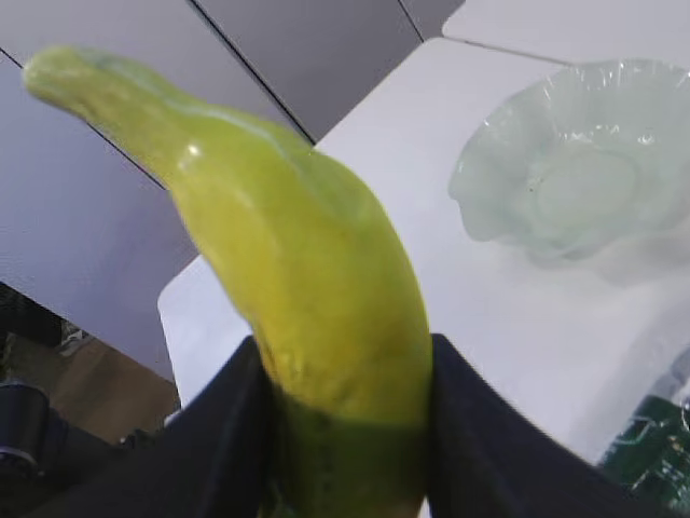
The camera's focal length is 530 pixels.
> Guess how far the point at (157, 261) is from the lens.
1.456 m.
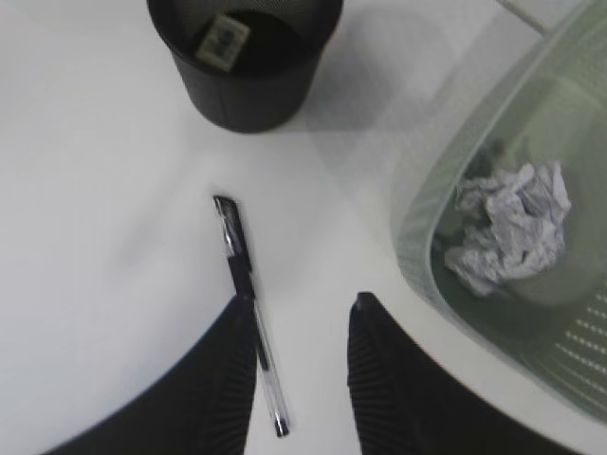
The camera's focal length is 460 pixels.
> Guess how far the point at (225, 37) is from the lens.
0.281 m.
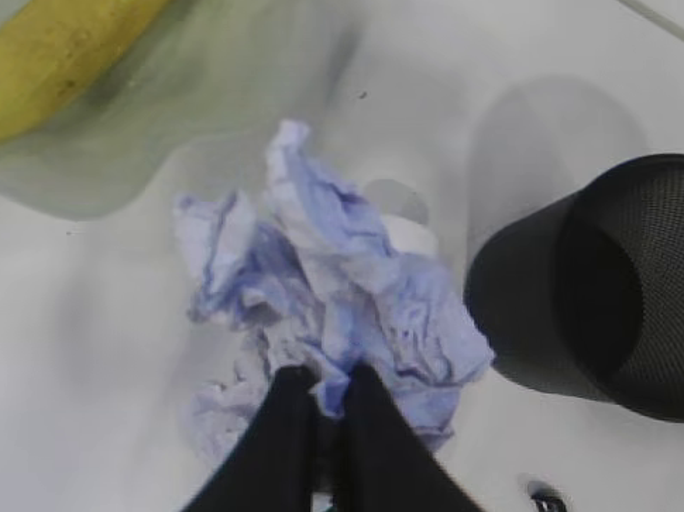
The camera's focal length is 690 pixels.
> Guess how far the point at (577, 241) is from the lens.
0.316 m.
